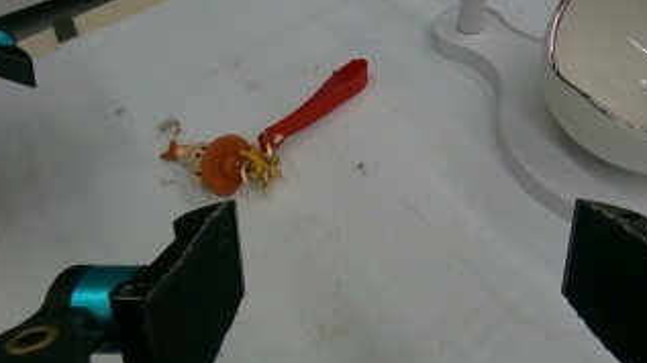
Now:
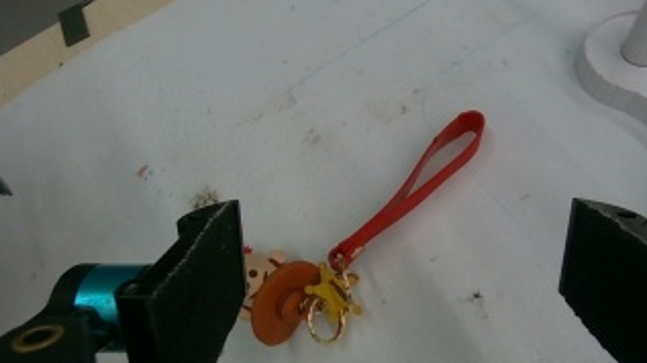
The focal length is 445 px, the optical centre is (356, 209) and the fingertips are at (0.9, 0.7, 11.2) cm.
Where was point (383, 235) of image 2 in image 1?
[297, 135]
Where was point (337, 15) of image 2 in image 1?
[273, 15]
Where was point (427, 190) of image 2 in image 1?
[328, 108]
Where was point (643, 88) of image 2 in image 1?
[469, 44]
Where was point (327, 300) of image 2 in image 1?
[255, 162]
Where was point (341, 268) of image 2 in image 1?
[267, 147]
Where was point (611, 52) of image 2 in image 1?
[451, 27]
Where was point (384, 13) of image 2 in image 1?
[306, 13]
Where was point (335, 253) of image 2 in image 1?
[262, 136]
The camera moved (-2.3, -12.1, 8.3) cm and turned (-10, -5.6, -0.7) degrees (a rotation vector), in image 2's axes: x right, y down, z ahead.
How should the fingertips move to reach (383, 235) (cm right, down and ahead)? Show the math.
In image 1: (297, 135)
Lens distortion: small
With the camera's turn undone = (297, 135) rotated by (10, 5.6, 0.7) degrees = (341, 52)
Disparity in y = 52 - 235 = -183 px
Pixels from centre = 52 - 209 = -157 px
Depth = (focal length * move down - pixels from centre * move ahead) / disparity = (445 * (-12.1) - (-157) * 8.3) / (-183) = (-5384.5 - (-1303.1)) / (-183) = -4081.4 / (-183) = 22.3 cm
Right of the camera = (x - centre x) * depth / focal length = (383 - 356) * 22.3 / 445 = 1.4 cm
Down from the camera = (y - centre y) * depth / focal length = (235 - 209) * 22.3 / 445 = 1.3 cm
Offset = (right, down, depth) - fingertips = (1.4, 1.3, 22.3) - (0.9, 0.7, 11.2) = (0.5, 0.6, 11.1) cm
Between the fingers? no
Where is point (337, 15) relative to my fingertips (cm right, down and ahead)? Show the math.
In image 1: (273, 15)
Lens distortion: small
With the camera's turn undone = (273, 15) rotated by (10, 5.6, 0.7) degrees = (315, -83)
Disparity in y = -83 - 15 = -98 px
Pixels from centre = -83 - 209 = -292 px
Depth = (focal length * move down - pixels from centre * move ahead) / disparity = (445 * (-12.1) - (-292) * 8.3) / (-98) = (-5384.5 - (-2423.6)) / (-98) = -2960.9 / (-98) = 30.2 cm
Right of the camera = (x - centre x) * depth / focal length = (337 - 356) * 30.2 / 445 = -1.3 cm
Down from the camera = (y - centre y) * depth / focal length = (15 - 209) * 30.2 / 445 = -13.2 cm
Offset = (right, down, depth) - fingertips = (-1.3, -13.2, 30.2) - (0.9, 0.7, 11.2) = (-2.2, -13.9, 19.0) cm
Between the fingers? no
